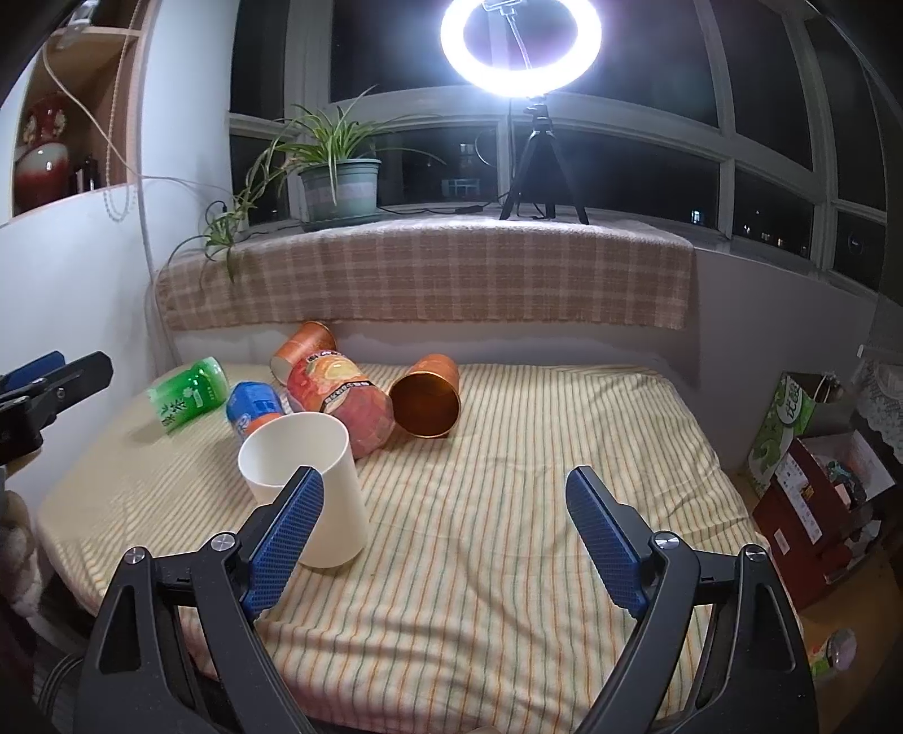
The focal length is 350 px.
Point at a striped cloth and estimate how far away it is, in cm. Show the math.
Pixel: (446, 269)
Opposite edges: (424, 219), (425, 321)
Size in pixels = √((425 - 424)² + (321 - 219)²) = 102 px
Real size ≈ 13.8 cm
Depth = focal length × real size / size in pixels = 350 × 13.8 / 102 = 47.4 cm
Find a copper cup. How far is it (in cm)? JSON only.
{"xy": [311, 337], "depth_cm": 45.2}
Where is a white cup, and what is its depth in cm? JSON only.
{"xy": [299, 439], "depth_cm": 22.7}
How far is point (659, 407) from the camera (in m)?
0.355
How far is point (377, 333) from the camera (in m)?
0.494
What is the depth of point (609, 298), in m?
0.423
